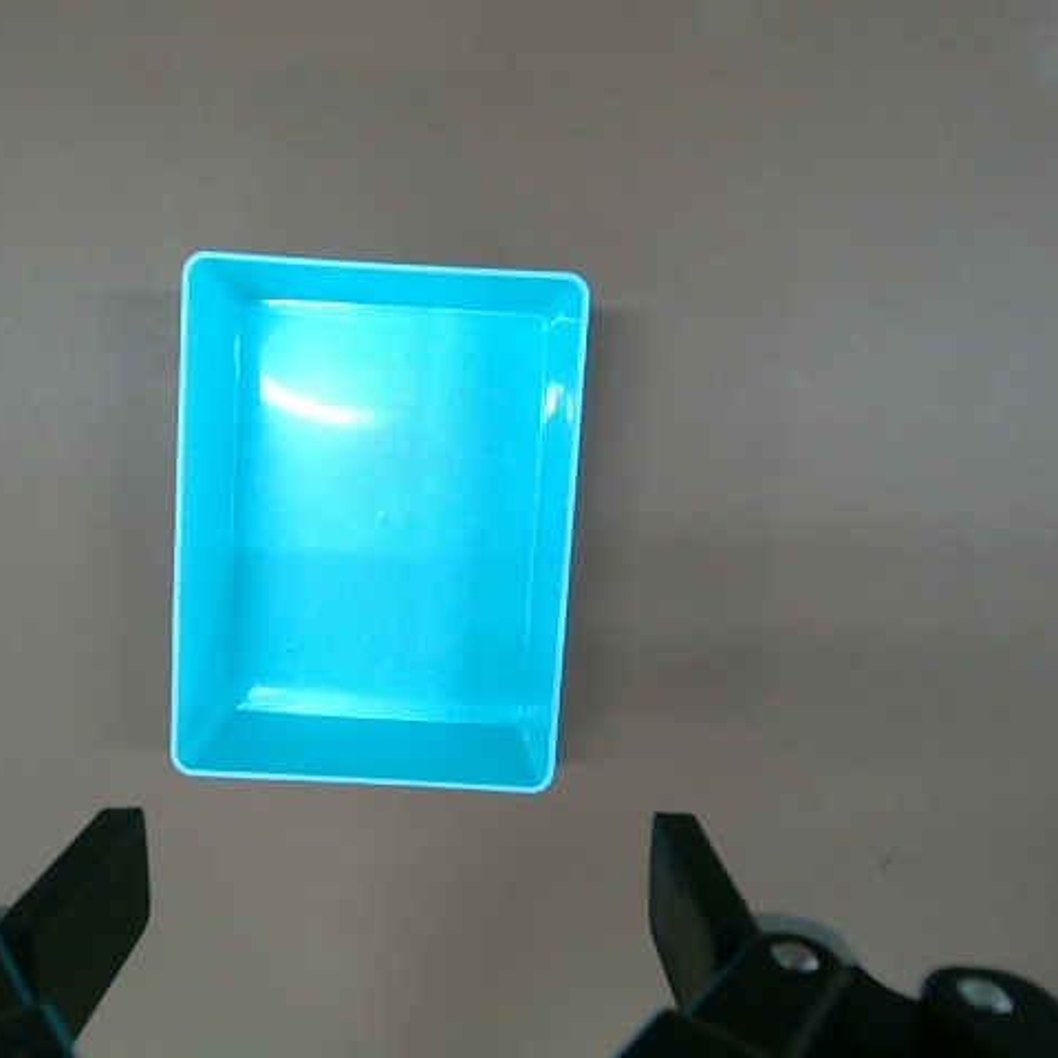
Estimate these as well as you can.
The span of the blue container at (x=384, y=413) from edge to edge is 24.6 cm.
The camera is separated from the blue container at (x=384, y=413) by 61.1 cm.
